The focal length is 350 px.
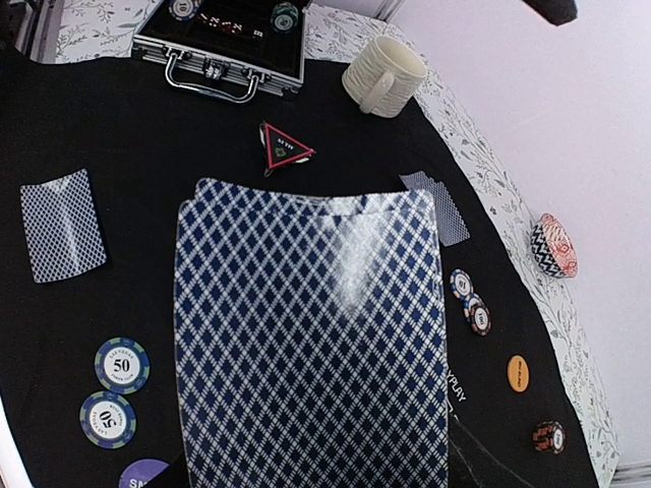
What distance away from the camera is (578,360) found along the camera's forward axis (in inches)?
18.74

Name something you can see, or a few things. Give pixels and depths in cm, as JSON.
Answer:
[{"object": "deck", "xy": [310, 337], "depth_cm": 7.0}]

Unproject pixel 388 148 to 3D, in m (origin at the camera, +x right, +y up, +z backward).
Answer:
(0.080, 0.123, -0.439)

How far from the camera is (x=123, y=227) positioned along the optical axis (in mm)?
239

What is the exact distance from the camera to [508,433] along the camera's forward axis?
0.329 meters

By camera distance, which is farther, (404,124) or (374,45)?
(404,124)

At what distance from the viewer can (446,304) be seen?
0.366m

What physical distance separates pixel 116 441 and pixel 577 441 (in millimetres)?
601

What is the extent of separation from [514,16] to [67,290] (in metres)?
0.780

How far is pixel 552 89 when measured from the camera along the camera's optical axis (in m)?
0.493

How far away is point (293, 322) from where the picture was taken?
7.0 centimetres

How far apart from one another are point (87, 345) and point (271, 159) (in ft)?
0.757

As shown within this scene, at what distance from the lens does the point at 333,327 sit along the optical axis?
72 millimetres

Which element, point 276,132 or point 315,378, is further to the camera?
point 276,132

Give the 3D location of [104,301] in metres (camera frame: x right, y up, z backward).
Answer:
(-0.159, -0.042, -0.210)

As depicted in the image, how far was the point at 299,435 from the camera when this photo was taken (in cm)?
6.2

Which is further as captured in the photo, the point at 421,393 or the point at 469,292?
the point at 469,292

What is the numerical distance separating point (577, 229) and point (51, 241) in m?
0.734
